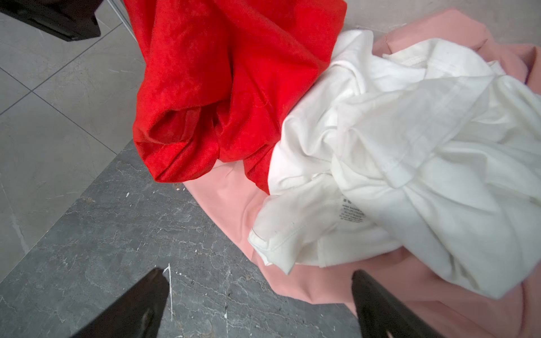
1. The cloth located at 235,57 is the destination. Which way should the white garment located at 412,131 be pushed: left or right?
Left.
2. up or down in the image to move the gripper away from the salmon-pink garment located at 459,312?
Up.
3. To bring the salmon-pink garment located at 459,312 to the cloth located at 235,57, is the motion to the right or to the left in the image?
Left.
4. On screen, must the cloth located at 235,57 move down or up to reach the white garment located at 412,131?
Down.
